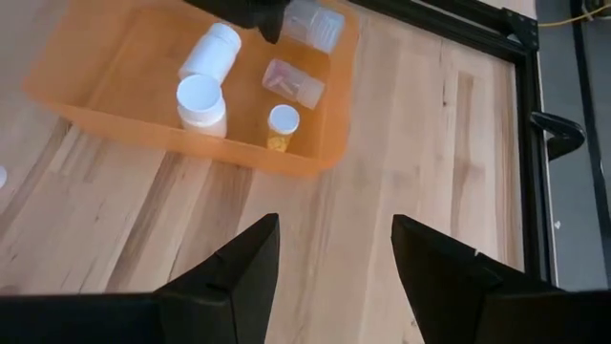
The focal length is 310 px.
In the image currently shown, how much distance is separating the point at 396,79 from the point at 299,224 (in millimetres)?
226

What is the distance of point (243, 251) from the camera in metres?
0.07

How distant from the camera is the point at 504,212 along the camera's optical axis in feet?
1.19

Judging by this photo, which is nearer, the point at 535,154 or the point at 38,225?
the point at 38,225

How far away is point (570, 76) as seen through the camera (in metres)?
1.72

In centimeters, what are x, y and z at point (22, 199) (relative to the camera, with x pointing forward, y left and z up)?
(26.0, 24.4, -2.2)

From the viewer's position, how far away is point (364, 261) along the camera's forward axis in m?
0.31

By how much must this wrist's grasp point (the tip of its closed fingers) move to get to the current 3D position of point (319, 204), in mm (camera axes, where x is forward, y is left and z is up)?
(208, 1, -13)

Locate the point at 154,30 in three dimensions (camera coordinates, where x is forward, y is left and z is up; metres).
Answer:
(0.340, 0.173, 0.158)

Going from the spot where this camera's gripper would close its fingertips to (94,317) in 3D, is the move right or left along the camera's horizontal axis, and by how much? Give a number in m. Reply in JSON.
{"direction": "left", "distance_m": 0.035}

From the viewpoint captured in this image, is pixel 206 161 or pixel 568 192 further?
pixel 568 192

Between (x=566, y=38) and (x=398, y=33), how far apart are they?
2.08m

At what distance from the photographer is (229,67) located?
0.31 m

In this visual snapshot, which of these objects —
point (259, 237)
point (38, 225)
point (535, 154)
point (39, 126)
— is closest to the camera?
point (259, 237)

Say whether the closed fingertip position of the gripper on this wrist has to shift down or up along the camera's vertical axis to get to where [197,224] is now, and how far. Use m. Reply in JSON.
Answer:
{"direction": "down", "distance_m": 0.029}

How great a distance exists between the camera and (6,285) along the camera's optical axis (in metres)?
0.24

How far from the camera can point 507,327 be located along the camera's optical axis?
0.174 feet

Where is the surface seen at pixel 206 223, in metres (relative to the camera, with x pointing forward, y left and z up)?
(0.288, 0.096, -0.047)

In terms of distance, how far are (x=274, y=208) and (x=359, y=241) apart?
9.2cm

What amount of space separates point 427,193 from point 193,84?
0.872 ft

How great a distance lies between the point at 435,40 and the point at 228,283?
0.47 meters

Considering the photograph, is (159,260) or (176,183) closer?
(159,260)

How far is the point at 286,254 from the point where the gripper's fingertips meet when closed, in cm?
19.7

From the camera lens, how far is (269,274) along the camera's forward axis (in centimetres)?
8.8

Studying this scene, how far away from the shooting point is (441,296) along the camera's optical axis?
0.07m

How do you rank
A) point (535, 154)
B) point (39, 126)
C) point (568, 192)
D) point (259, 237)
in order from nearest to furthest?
point (259, 237) → point (39, 126) → point (535, 154) → point (568, 192)

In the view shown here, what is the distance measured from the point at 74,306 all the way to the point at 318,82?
1.059 ft
